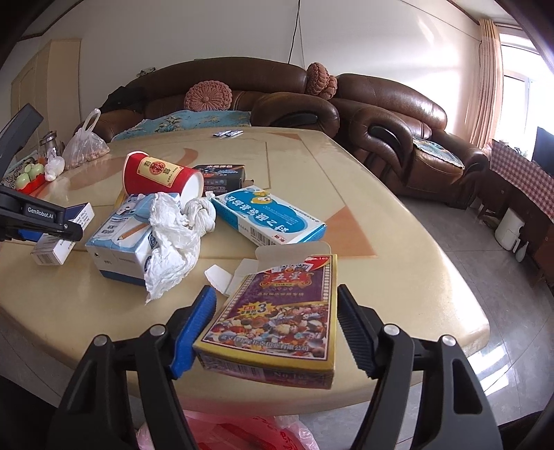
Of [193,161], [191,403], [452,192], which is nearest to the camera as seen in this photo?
[191,403]

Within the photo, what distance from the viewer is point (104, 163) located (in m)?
0.419

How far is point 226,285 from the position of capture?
0.161m

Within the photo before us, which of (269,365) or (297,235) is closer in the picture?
(269,365)

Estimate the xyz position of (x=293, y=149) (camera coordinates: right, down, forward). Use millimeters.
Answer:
(44, -203, 479)

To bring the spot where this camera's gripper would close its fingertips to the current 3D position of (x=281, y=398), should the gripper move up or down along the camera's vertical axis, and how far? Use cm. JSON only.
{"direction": "down", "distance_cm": 6.1}

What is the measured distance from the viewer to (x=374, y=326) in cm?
7.5

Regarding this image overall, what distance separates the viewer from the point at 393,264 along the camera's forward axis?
0.189m

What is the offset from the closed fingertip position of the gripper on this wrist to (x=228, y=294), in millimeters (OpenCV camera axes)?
(-36, 9, 25)

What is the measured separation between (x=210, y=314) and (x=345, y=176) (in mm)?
345

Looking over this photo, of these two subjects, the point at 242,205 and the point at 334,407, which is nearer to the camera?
the point at 334,407

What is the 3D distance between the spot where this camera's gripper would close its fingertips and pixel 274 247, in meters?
0.042

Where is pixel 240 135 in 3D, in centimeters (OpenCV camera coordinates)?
(-10.3, -29.7, 58.6)

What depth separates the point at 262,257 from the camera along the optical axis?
0.513 feet

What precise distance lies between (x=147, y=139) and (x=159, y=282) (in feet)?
2.258

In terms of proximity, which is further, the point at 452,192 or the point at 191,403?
the point at 452,192

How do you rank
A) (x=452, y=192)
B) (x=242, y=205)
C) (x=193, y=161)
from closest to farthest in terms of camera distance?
1. (x=242, y=205)
2. (x=193, y=161)
3. (x=452, y=192)

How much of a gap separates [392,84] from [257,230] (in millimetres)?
2136

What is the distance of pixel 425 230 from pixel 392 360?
25.9 cm

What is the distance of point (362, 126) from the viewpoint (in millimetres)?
1046

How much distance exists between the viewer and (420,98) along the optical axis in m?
1.398

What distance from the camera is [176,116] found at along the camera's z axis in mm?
1133

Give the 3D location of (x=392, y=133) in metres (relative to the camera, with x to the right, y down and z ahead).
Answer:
(0.729, -0.622, 1.063)

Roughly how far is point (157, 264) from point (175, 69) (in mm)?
1945

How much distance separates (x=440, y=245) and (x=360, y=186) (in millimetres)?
1058

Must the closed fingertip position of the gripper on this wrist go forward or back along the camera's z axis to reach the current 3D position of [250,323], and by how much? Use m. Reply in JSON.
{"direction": "back", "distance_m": 0.044}

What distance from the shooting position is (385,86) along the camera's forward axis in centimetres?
137.1
